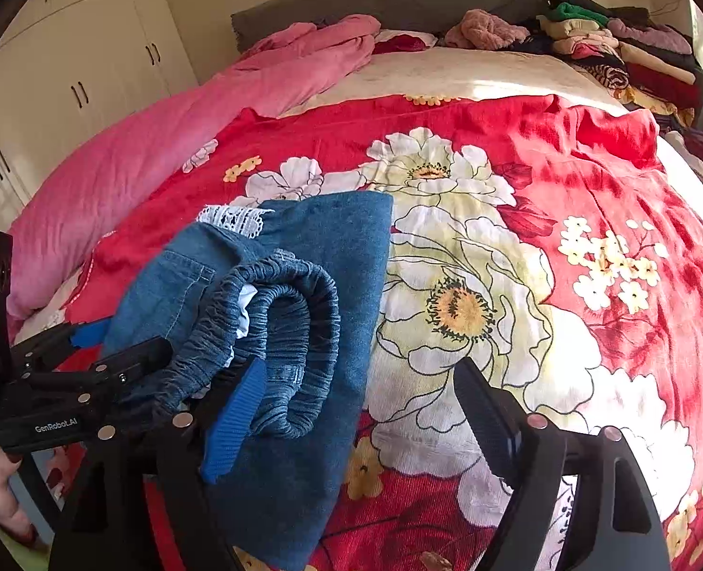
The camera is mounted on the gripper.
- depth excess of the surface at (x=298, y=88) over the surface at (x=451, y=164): 0.356 metres.
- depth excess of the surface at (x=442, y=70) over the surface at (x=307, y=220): 0.457 metres.
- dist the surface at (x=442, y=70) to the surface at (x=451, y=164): 0.668 metres.
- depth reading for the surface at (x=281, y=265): 0.136 metres.
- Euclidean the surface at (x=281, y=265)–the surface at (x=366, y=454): 0.098 metres.
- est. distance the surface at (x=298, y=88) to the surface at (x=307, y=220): 0.623 metres.
